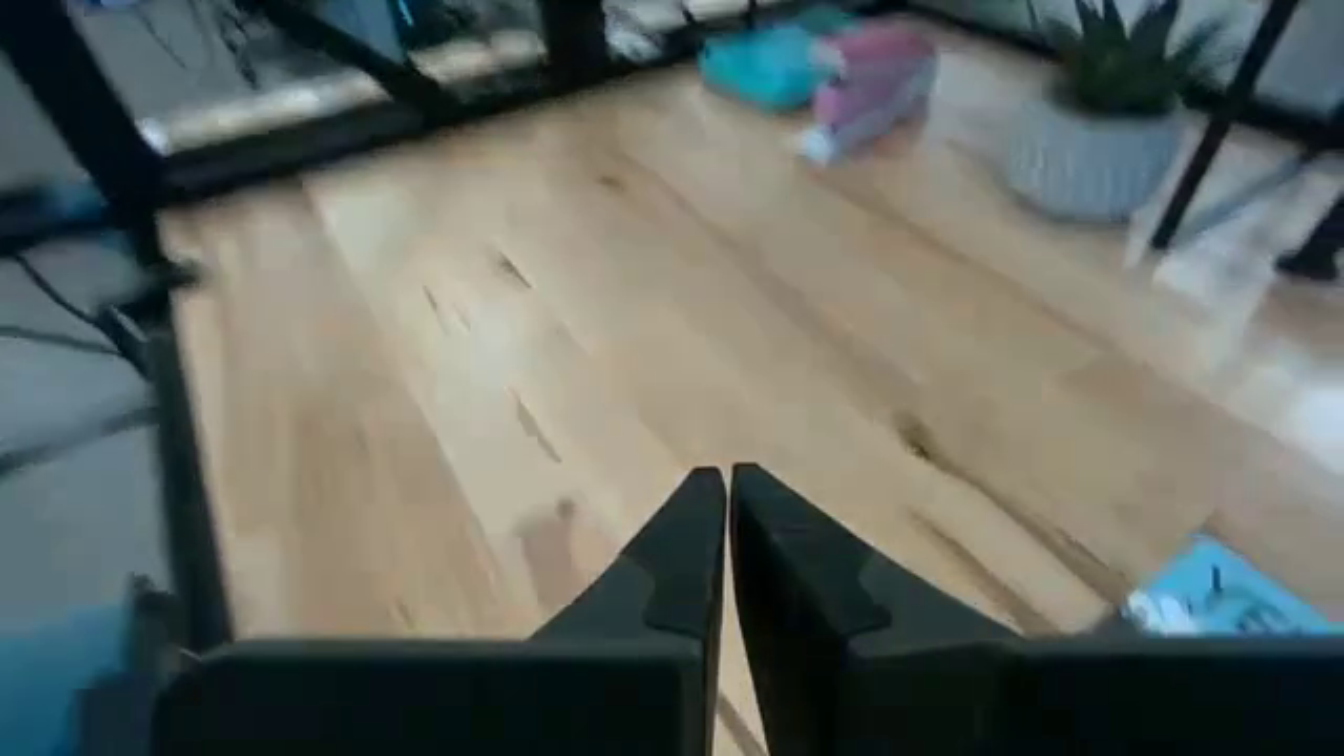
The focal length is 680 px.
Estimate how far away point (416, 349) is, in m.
0.37
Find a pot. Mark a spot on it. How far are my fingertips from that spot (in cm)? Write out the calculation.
Where the fingertips would meet: at (734, 496), depth ≈ 10.9 cm
Pot: at (1088, 160), depth ≈ 39.6 cm
Forward = object depth - fingertip depth = 39.6 - 10.9 = 28.7 cm
Right of the fingertips ≈ 23.7 cm
Down from the fingertips ≈ -14.8 cm
Total distance = √(forward² + right² + down²) = √(28.7² + 23.7² + (-14.8)²) = 40.1 cm
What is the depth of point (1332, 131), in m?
0.47
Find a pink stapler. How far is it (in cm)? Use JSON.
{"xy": [878, 59], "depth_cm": 49.0}
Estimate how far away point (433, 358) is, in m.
0.37
